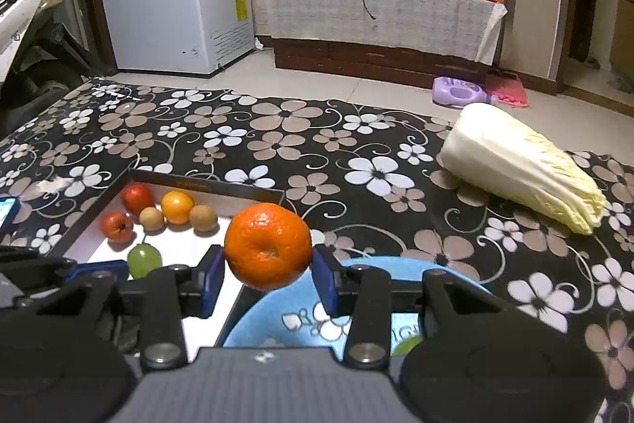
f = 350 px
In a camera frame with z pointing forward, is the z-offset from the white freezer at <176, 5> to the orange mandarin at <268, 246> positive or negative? Negative
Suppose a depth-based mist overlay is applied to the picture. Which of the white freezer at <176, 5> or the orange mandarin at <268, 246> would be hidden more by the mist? The white freezer
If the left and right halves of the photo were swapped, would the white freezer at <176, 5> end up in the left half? No
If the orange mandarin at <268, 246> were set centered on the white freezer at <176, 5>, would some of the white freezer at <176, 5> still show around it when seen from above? Yes
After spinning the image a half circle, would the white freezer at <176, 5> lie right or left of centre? Right
